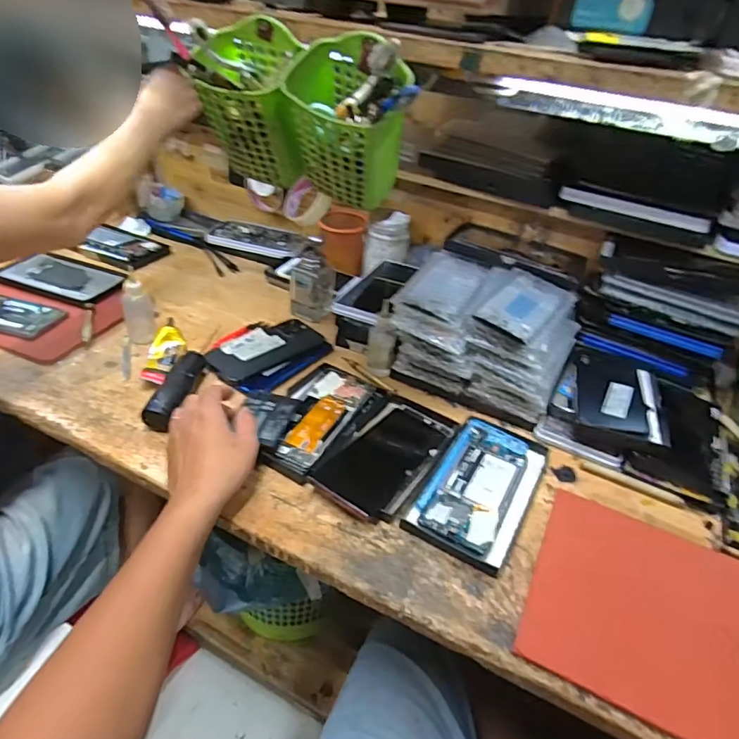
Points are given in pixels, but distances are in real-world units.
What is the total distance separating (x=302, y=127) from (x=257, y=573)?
0.586 m

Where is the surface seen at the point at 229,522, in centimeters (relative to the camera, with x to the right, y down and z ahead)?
(-13.2, 14.5, 49.5)

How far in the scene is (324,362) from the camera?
0.683 m

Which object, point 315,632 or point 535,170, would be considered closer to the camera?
point 535,170

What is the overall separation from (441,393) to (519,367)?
107 mm

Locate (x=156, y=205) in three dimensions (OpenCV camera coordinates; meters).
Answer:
(-0.396, -0.306, 0.976)

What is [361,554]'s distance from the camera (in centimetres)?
47.6

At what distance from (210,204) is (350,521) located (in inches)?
29.68

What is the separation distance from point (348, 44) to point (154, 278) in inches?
20.68

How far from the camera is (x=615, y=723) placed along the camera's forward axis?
15.24 inches

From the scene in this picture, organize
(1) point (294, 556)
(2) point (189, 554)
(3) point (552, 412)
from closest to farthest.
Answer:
(2) point (189, 554) → (1) point (294, 556) → (3) point (552, 412)

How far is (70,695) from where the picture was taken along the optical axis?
1.062 ft

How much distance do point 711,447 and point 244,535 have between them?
0.531m

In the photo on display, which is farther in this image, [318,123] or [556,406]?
[556,406]

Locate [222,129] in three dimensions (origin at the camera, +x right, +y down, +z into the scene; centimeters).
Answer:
(-14.0, -22.9, 49.9)

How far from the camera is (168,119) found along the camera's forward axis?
0.705 m

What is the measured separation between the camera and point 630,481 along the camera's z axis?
57.7 centimetres

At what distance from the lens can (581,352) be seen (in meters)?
0.708

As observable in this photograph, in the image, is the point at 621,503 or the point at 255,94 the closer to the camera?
the point at 255,94

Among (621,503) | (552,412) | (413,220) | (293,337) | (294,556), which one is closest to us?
(294,556)

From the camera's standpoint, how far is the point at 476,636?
42.6 centimetres

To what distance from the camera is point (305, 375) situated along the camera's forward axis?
0.657 metres

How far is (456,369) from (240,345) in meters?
0.285
